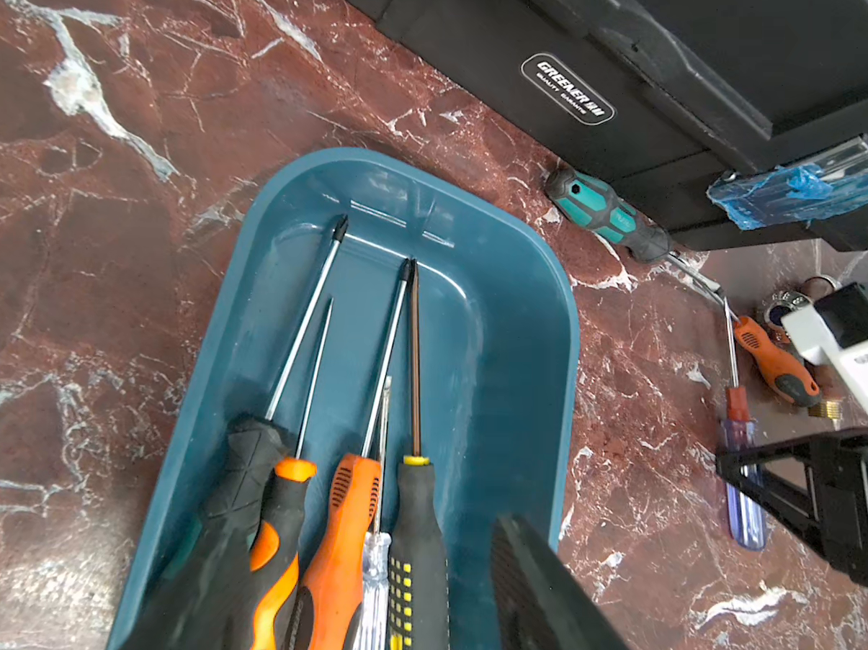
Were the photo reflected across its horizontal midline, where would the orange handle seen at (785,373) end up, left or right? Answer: right
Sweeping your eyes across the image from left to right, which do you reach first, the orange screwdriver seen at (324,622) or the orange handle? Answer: the orange screwdriver
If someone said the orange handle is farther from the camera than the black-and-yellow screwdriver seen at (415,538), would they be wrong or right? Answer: right
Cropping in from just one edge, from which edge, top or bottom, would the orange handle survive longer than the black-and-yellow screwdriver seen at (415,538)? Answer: bottom
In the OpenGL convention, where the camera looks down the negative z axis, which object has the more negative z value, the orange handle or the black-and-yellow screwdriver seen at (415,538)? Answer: the orange handle
